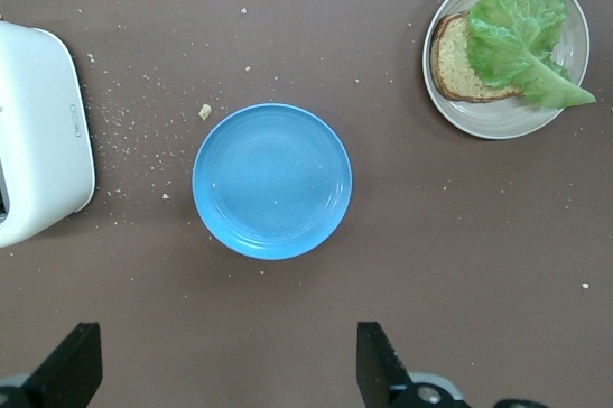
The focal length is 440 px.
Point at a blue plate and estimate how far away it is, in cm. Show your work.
Location: (270, 178)
Endpoints: (192, 182), (352, 182)
Size in pixels = 352 - 192 = 160 px
True size ≈ 19.9 cm
Depth = focal length × true size / size in pixels = 440 × 19.9 / 160 = 54.7 cm
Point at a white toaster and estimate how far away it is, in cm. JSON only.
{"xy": [21, 105], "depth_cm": 40.0}
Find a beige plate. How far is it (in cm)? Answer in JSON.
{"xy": [501, 124], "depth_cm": 53.6}
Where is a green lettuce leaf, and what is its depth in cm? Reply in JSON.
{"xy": [520, 33], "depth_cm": 48.2}
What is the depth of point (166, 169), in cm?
56.1
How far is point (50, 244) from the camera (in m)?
0.578
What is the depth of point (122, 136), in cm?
55.4
